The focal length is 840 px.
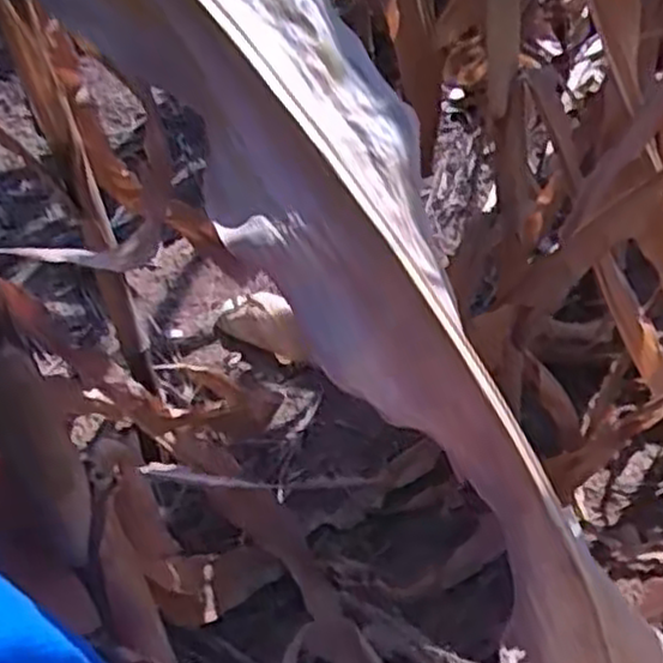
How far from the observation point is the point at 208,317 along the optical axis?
1.35 meters

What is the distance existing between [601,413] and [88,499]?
24.22 inches

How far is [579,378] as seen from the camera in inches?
44.25

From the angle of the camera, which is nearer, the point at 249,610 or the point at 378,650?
the point at 378,650

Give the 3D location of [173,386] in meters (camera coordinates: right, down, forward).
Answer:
(-0.211, 0.076, 1.158)

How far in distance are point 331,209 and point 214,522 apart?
0.87 meters

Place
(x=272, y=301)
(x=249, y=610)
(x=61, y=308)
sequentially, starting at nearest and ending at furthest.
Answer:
(x=249, y=610) < (x=272, y=301) < (x=61, y=308)

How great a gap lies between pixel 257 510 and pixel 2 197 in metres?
1.03

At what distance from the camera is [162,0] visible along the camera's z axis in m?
0.25

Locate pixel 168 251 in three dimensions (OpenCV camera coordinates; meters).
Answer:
(-0.293, -0.144, 1.569)

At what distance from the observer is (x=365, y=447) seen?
1.09m

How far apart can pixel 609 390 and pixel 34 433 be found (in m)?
0.66

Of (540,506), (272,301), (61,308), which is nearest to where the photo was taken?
(540,506)

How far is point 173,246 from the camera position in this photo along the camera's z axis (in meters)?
1.57

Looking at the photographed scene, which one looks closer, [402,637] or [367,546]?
[402,637]

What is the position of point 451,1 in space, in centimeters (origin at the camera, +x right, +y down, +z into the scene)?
(13.6, -37.0, 95.6)

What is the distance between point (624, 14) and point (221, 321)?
795 millimetres

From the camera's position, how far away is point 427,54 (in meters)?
0.85

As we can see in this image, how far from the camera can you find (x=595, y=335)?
1.11 meters

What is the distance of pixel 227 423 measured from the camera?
1.00 meters

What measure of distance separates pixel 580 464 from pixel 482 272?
0.714 feet

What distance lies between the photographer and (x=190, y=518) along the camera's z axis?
1047 mm
